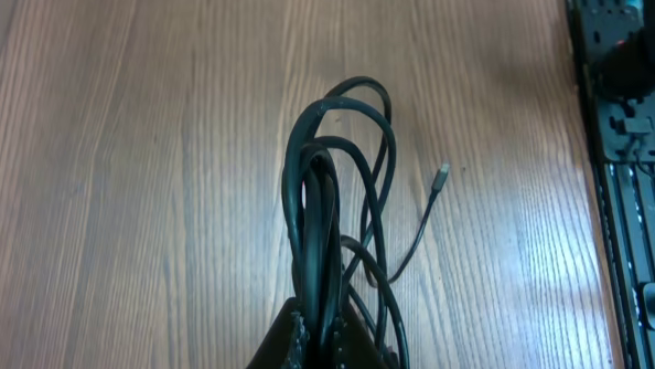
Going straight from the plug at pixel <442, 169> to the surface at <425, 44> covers 16.8 cm.
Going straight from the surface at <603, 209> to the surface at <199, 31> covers 53.5 cm.
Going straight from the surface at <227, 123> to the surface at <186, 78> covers 8.4 cm.
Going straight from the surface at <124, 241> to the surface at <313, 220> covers 38.5 cm.
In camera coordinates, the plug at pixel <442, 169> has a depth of 41.9 cm.
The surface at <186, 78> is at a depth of 45.6 cm.
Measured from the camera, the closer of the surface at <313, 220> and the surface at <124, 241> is the surface at <313, 220>.
